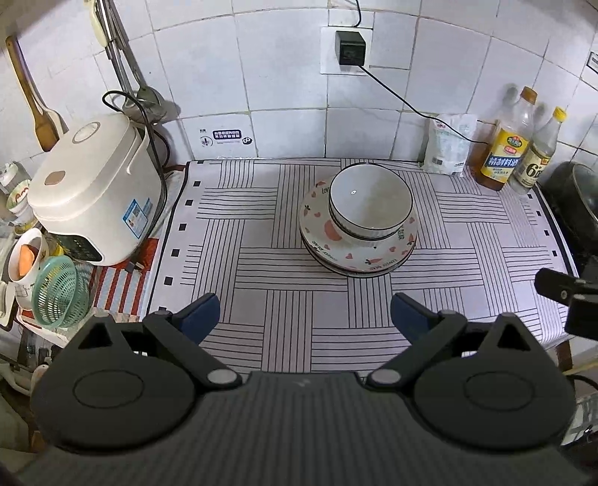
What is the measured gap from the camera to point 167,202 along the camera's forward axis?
530mm

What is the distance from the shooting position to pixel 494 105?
438 mm

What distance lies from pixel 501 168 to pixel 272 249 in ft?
1.682

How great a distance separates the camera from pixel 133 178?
0.405 meters

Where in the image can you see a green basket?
(60,292)

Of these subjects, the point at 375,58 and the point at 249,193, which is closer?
the point at 375,58

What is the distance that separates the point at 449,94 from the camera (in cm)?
44.0

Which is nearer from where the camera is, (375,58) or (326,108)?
(375,58)

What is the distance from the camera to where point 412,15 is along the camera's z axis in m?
0.318

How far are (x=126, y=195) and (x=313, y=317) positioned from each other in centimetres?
36.1

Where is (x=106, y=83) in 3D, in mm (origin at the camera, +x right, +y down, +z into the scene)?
(-388, -305, 388)

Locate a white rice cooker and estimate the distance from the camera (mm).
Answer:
(93, 187), 323 mm

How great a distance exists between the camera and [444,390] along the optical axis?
52 mm

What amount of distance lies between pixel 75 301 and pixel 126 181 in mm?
232

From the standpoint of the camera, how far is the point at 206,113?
1.615 feet

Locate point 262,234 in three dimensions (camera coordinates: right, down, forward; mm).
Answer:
(-71, -7, 490)

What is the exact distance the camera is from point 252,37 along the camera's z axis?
0.369 meters

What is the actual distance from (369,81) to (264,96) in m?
0.192

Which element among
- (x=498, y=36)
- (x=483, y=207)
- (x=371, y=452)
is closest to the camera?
(x=371, y=452)
